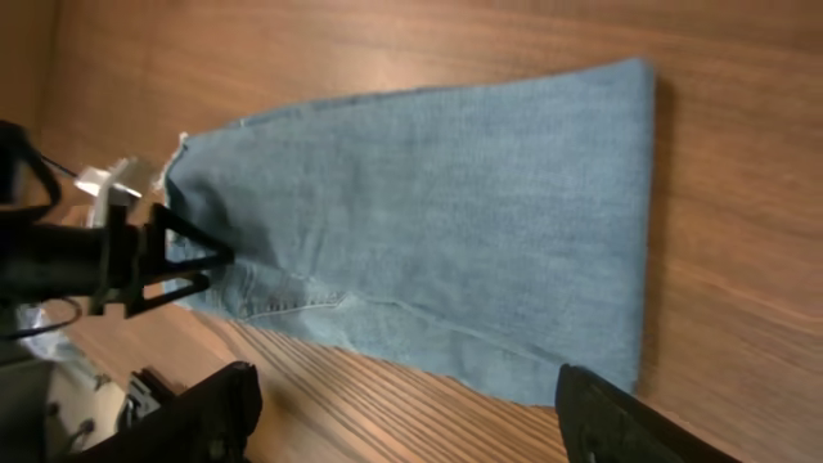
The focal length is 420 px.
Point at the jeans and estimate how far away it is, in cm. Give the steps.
Position in the image: (425, 220)
Edges: (402, 91), (439, 374)
Apparent size = sqrt((439 - 402)^2 + (374 - 91)^2) = 285 px
Real size: about 23.6 cm
Depth = focal length * real size / apparent size = 420 * 23.6 / 285 = 34.8 cm
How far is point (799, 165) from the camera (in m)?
0.25
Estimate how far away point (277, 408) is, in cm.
43.5
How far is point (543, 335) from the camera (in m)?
0.30
